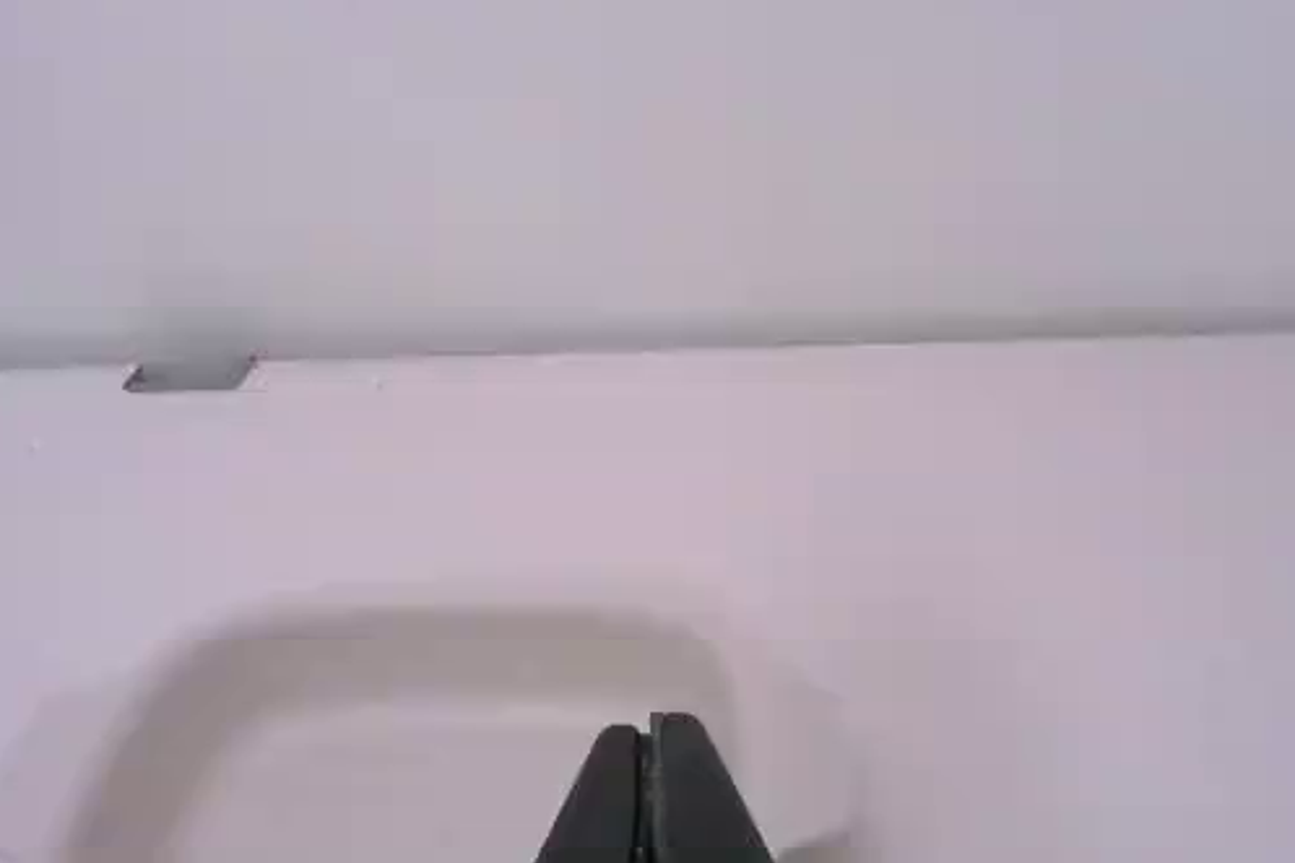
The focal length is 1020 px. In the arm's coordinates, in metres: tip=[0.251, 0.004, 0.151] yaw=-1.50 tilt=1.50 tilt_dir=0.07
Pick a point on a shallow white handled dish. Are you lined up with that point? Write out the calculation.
Shallow white handled dish: pixel (297, 817)
Spot straight below the gripper: below the picture
Error right in the picture ~ -0.113 m
Error up in the picture ~ 0.143 m
Picture right, in the arm's axes = (cos(yaw), sin(yaw)) = (cos(-1.50), sin(-1.50)) = (0.071, -0.997)
Picture up, in the arm's axes = (-sin(yaw), cos(yaw)) = (0.997, 0.071)
Move = error right * picture right + error up * picture up = -0.113 * (0.071, -0.997) + 0.143 * (0.997, 0.071) = (0.135, 0.123) m
Goal = tip + move = (0.251, 0.004) + (0.135, 0.123) = (0.386, 0.127) m
Distance to move = sqrt(0.135**2 + 0.123**2) = 0.183 m
Lined up (within 0.02 m)? 0.183 >= 0.02, so no
